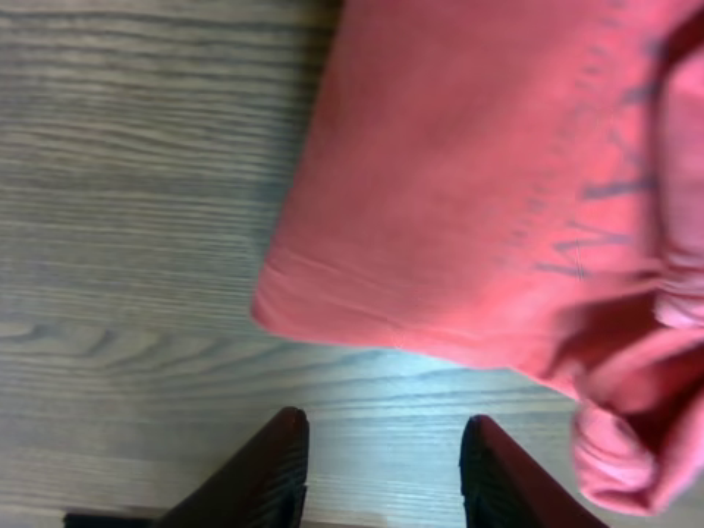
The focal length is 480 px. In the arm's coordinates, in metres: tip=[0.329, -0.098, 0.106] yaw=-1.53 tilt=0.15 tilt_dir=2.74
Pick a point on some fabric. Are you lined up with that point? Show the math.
Fabric: at (568, 219)
Spot straight below the gripper: (400, 253)
Gap right in the image ~ 0.049 m
Gap up in the image ~ 0.015 m
Image right, in the arm's axes = (cos(yaw), sin(yaw)) = (cos(-1.53), sin(-1.53)) = (0.041, -0.999)
Image up, in the arm's axes = (-sin(yaw), cos(yaw)) = (0.999, 0.041)
Move = gap right * image right + gap up * image up = 0.049 * (0.041, -0.999) + 0.015 * (0.999, 0.041) = (0.017, -0.048) m
New position = tip + move = (0.329, -0.098) + (0.017, -0.048) = (0.346, -0.146) m
Length of the move = sqrt(0.017**2 + (-0.048)**2) = 0.051 m
Lined up (within 0.02 m)? 0.051 >= 0.02, so no
